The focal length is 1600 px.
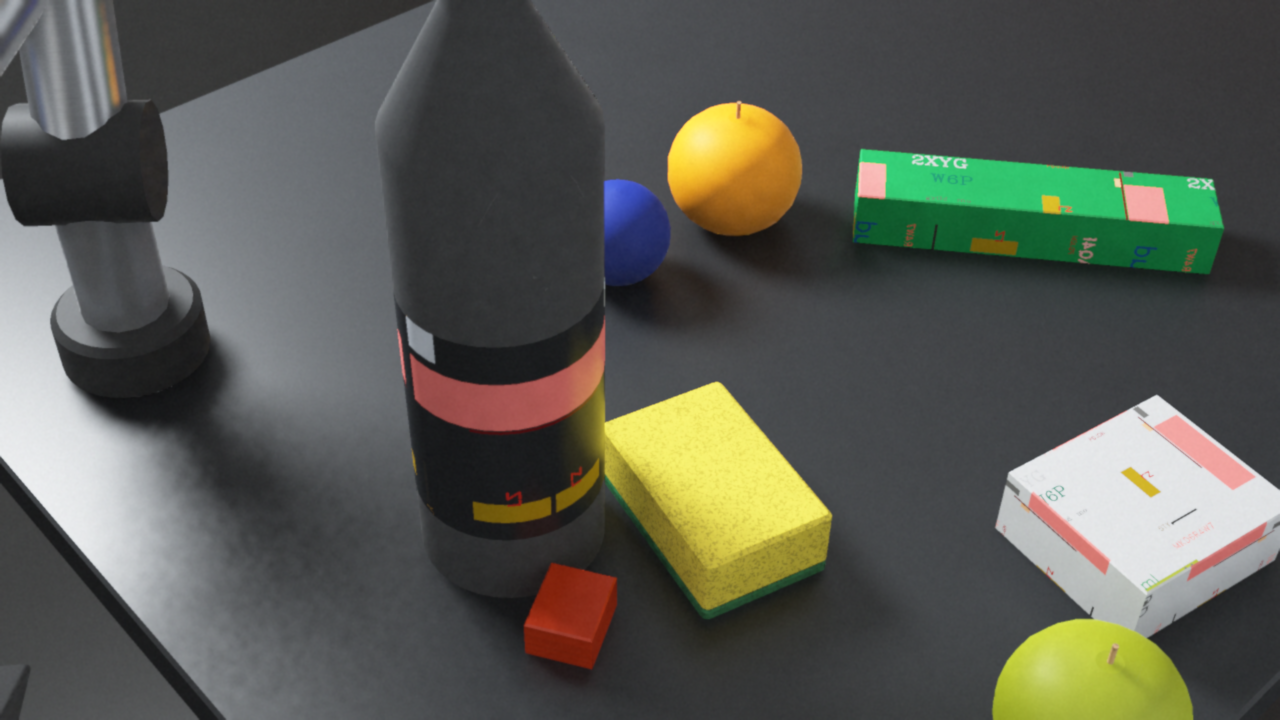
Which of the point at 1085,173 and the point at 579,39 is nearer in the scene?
the point at 1085,173

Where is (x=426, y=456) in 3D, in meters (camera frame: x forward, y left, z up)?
(0.699, 0.093, -0.042)

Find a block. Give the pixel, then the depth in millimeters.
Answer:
[570,615], 706 millimeters

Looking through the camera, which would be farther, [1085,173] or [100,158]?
[1085,173]

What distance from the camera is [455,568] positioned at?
29.03 inches

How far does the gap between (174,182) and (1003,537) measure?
53.8cm

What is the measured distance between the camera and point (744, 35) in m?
1.112

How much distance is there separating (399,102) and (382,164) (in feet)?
0.088

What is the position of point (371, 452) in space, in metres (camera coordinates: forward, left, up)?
(0.808, 0.135, -0.047)

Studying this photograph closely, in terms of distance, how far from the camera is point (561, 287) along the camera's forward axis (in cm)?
62.8

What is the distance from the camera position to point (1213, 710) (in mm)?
699

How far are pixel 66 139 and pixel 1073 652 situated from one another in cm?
50.4

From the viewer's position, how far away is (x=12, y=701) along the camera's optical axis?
533mm

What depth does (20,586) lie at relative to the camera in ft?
5.362

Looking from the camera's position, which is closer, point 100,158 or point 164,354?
point 100,158

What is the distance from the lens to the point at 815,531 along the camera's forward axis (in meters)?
0.730

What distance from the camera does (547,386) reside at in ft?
2.157

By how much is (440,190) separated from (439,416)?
0.121 metres
